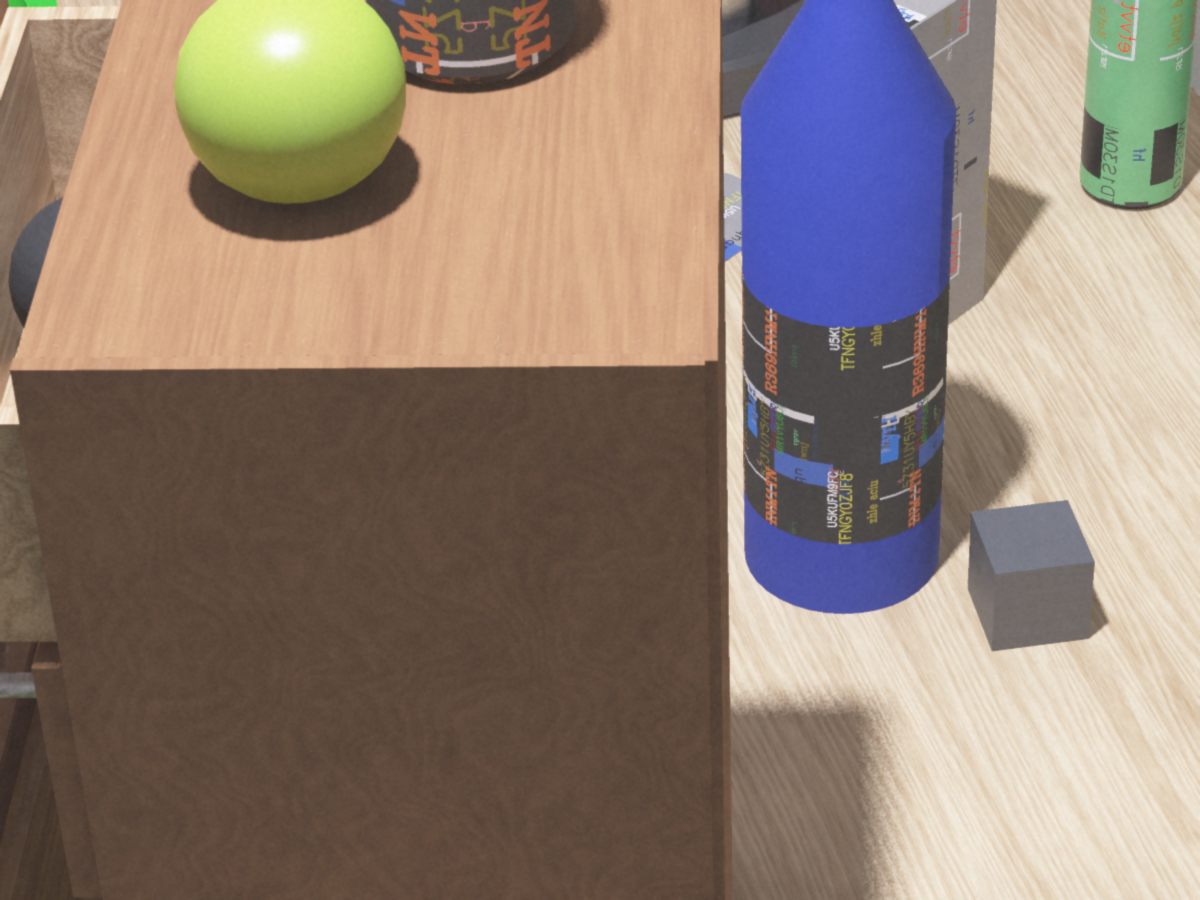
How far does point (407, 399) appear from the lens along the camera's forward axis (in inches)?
34.88

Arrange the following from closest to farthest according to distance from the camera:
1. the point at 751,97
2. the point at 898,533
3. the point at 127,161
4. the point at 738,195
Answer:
the point at 127,161 → the point at 751,97 → the point at 898,533 → the point at 738,195

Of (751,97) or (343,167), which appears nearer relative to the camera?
(343,167)

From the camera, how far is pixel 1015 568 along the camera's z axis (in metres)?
1.40

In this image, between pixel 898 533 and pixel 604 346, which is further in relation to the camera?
pixel 898 533

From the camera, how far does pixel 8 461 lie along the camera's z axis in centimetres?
91.7

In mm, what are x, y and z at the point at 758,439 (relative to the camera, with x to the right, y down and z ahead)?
(68, -5, 1417)

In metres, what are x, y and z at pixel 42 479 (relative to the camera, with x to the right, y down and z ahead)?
(-0.154, 0.008, 0.907)

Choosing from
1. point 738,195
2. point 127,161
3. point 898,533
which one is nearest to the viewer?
point 127,161

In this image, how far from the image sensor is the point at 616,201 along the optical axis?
37.06 inches

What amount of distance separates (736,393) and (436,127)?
0.62 metres

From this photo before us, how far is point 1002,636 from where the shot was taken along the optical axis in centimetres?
142.0

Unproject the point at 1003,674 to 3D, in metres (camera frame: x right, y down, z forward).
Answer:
(0.174, 0.097, 1.413)

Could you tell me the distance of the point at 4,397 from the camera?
3.440 ft

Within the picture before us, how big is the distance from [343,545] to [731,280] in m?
0.76

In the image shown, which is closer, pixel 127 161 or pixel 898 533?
pixel 127 161

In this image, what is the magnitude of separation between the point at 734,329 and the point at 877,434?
24.5cm

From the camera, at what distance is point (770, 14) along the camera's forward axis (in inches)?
70.76

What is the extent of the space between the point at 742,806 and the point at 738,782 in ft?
0.05

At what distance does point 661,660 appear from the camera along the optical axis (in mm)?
940

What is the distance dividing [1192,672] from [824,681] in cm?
15.8

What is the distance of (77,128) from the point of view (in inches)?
43.79

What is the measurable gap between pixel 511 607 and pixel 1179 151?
0.84 meters
